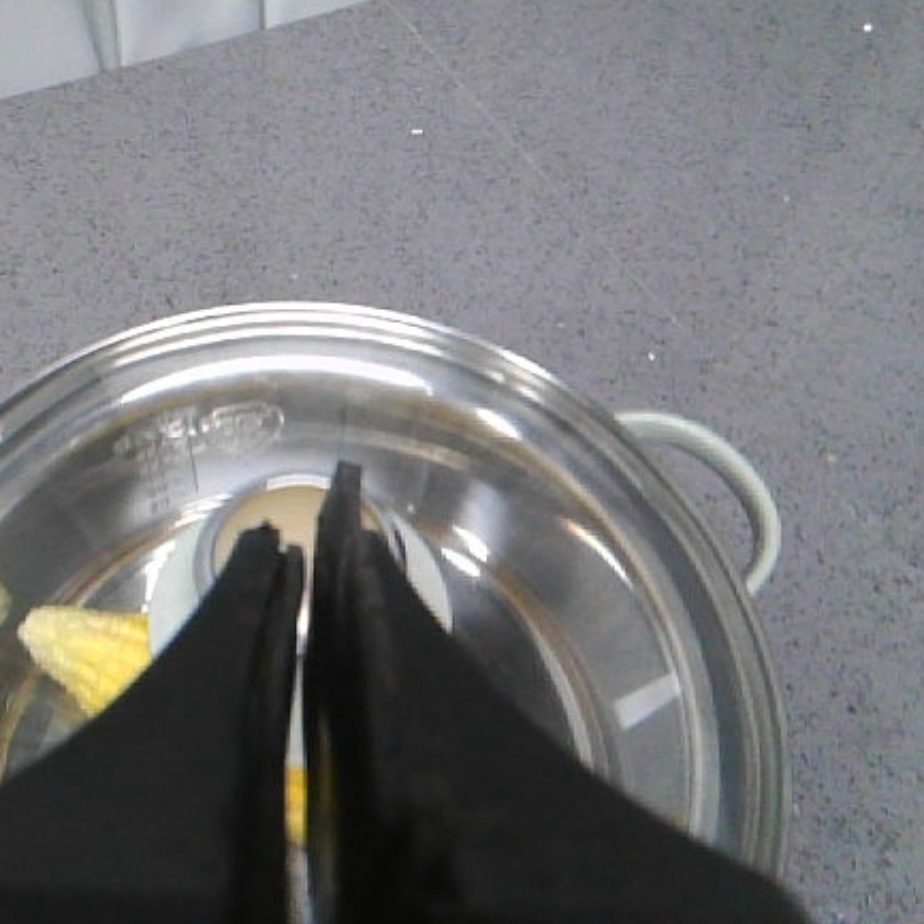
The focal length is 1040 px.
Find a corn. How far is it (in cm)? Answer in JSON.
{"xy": [94, 651], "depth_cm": 32.7}
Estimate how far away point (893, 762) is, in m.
0.392
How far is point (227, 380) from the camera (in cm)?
33.5
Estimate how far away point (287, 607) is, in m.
0.112
